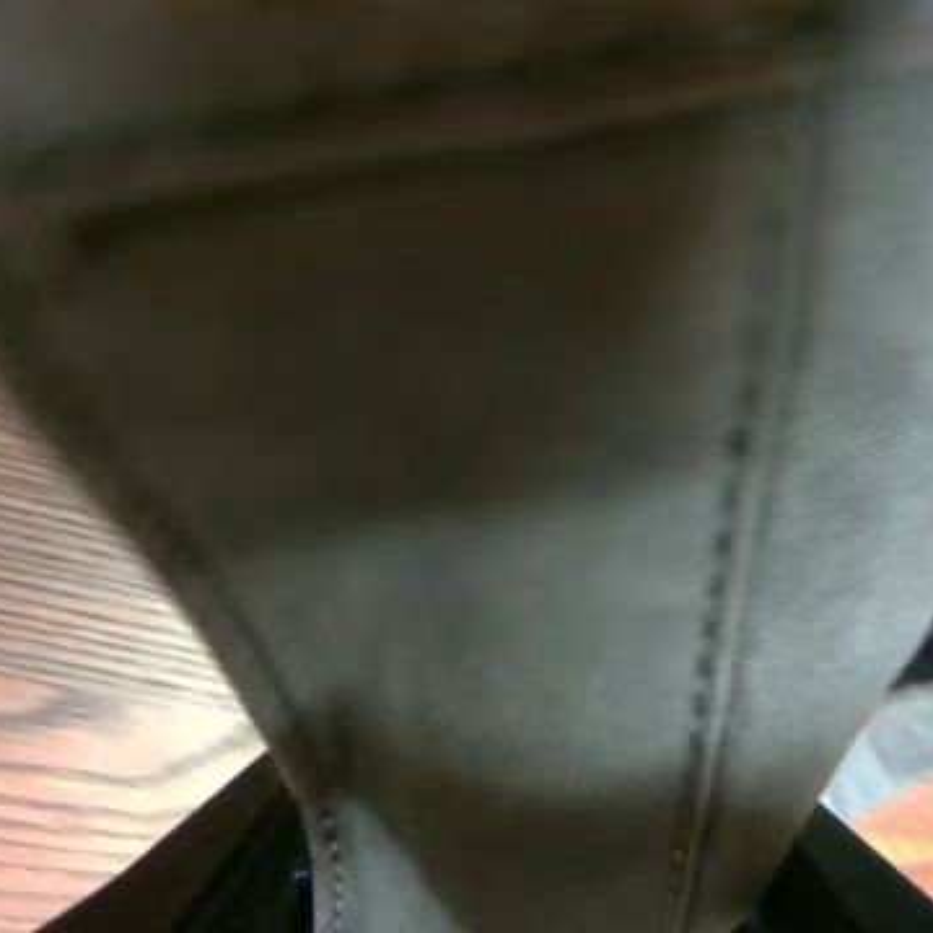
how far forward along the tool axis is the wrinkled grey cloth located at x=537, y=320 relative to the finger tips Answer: ~7.6 cm
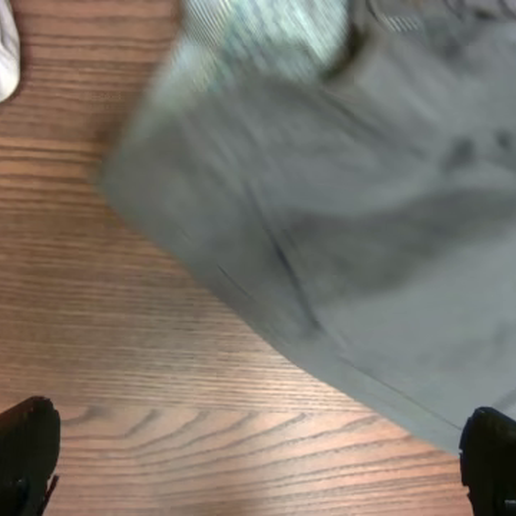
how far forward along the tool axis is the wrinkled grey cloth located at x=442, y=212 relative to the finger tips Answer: ~17.8 cm
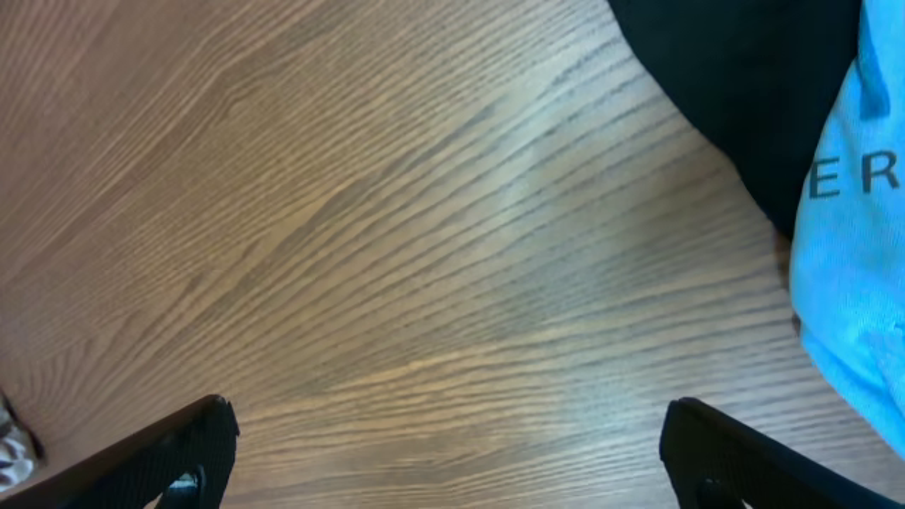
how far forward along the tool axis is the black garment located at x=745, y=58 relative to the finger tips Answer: ~12.0 cm
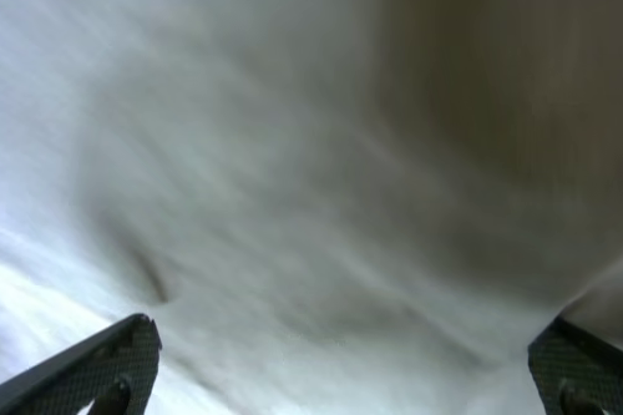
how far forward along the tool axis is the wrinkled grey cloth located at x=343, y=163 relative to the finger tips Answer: ~0.6 cm
